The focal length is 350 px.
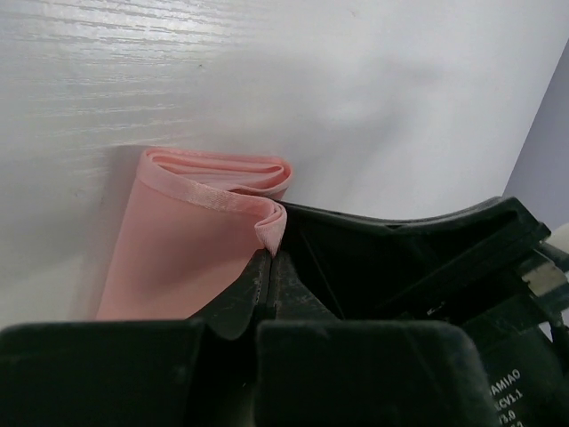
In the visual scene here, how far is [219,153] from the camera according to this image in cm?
16.2

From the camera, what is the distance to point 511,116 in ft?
1.42

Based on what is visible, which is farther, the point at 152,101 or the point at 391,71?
the point at 391,71

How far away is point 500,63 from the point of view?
0.34 m

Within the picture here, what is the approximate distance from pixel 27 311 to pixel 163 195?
6.8cm

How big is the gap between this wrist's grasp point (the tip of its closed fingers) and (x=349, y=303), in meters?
0.04

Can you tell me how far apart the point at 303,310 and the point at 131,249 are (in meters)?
0.09

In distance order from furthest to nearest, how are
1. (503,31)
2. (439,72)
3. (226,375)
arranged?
1. (503,31)
2. (439,72)
3. (226,375)

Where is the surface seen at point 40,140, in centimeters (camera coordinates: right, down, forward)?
(-8.1, -2.5, 11.3)

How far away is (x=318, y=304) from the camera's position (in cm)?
8.7

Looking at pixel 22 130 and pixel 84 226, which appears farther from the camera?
pixel 84 226

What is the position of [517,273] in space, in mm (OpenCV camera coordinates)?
(72, 17, 108)

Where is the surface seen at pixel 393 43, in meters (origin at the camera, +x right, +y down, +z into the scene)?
(0.067, -0.110, 0.216)

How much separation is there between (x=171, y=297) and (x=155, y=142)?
0.224 ft

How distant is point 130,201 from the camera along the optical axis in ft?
0.46

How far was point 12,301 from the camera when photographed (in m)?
0.13

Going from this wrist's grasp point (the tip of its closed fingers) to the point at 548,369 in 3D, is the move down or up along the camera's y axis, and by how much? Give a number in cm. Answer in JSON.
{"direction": "down", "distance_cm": 3.4}

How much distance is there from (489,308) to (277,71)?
13.3 cm

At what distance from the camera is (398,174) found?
29.1 cm

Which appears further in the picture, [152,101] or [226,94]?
[226,94]

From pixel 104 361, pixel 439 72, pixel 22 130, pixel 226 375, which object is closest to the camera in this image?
pixel 104 361

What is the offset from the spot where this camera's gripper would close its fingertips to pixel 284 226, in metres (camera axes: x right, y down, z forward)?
(0.005, -0.013, 0.002)

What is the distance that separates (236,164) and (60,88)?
75mm

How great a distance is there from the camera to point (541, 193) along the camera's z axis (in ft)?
1.81

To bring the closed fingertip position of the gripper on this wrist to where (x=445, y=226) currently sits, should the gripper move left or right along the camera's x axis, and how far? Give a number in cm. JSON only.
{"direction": "right", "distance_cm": 6.2}

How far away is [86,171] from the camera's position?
126 millimetres

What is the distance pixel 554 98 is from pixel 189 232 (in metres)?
0.60
